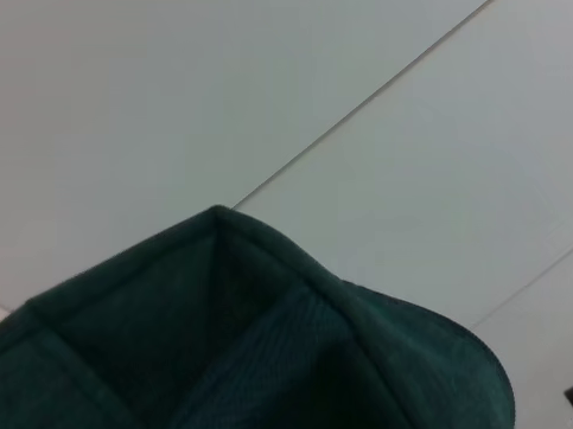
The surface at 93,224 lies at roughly 470 mm from the camera.
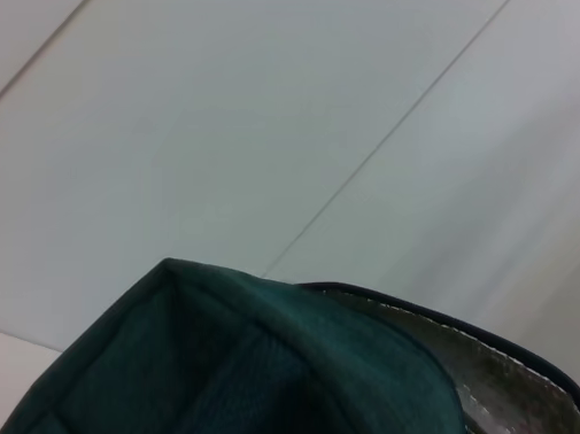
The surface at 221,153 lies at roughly 561 mm from the camera.
